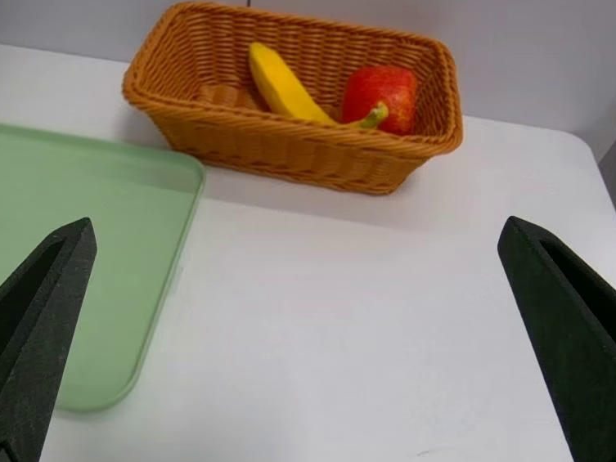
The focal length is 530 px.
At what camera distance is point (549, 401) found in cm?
39.4

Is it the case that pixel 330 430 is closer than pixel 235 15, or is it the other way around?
pixel 330 430

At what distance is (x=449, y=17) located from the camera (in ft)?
1.844

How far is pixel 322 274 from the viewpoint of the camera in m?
0.444

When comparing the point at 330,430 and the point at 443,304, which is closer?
the point at 330,430

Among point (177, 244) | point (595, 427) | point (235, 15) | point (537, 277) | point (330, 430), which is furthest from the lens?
point (235, 15)

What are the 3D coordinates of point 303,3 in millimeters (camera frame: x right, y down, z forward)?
(-6, -233, 558)

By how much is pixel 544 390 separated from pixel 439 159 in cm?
25.9

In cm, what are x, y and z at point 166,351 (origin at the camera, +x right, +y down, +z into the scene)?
(-10.3, 8.7, 37.3)

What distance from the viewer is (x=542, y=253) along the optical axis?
0.109 m

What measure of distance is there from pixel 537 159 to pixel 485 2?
0.559 ft

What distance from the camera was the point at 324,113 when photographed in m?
0.585

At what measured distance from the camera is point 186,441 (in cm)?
33.1

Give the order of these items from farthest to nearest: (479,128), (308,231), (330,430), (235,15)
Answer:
1. (479,128)
2. (235,15)
3. (308,231)
4. (330,430)

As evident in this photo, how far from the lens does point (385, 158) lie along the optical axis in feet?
1.503

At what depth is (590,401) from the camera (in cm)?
8.9

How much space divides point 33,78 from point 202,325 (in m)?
0.382

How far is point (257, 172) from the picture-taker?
51.0 centimetres

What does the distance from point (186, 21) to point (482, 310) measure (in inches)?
15.84

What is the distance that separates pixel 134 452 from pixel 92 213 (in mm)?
218

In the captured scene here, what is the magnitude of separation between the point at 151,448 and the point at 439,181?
372mm

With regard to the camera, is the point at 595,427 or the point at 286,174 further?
the point at 286,174

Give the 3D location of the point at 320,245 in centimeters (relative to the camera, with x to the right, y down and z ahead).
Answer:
(0.9, 1.3, 46.6)
